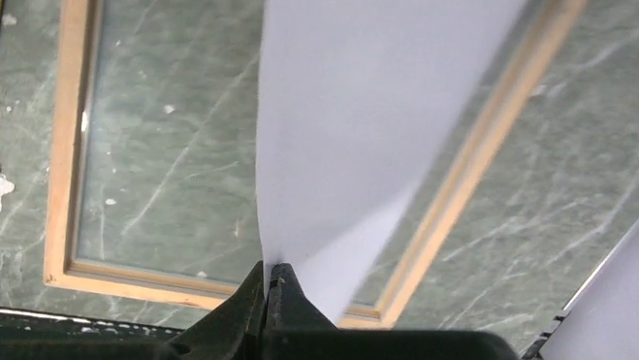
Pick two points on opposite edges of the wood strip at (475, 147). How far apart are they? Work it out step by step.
Physical size ≈ 2.7 cm
Edges: (465, 141), (493, 158)
Apparent size = √((493 − 465)² + (158 − 141)²) = 33 px
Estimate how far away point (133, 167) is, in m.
0.334
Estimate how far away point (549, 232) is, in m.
0.436
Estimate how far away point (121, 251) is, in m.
0.373
